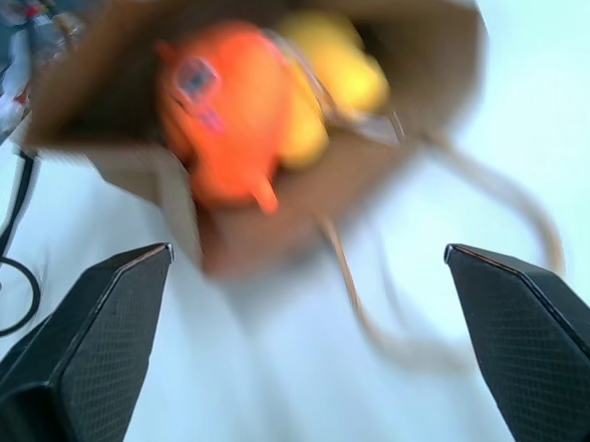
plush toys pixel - column 234, row 110
